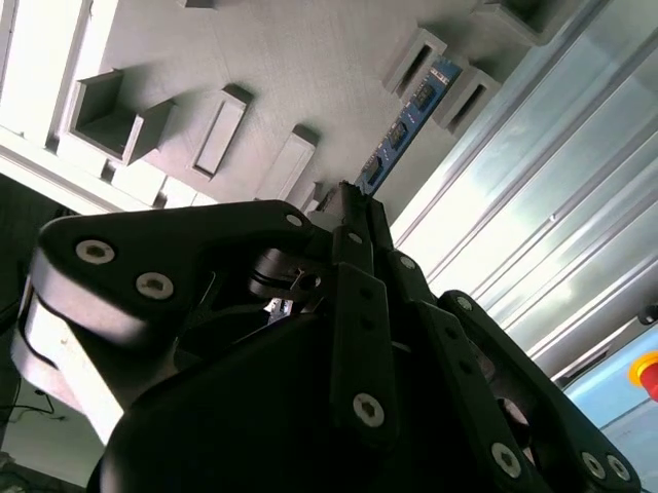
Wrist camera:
The distance from the camera to the fixture plate seen at (x=309, y=62) is 0.231 m.
Between the spot at (x=612, y=272) and the spot at (x=109, y=422), the greater distance from the camera belongs to the spot at (x=612, y=272).
The camera is separated from the spot at (x=377, y=447) by 0.061 m.
The spot at (x=108, y=301) and the spot at (x=430, y=161) differ in depth, and the closer of them is the spot at (x=108, y=301).
The spot at (x=576, y=144) is at a depth of 0.250 m.
The spot at (x=281, y=180) has a depth from the camera of 0.258 m.
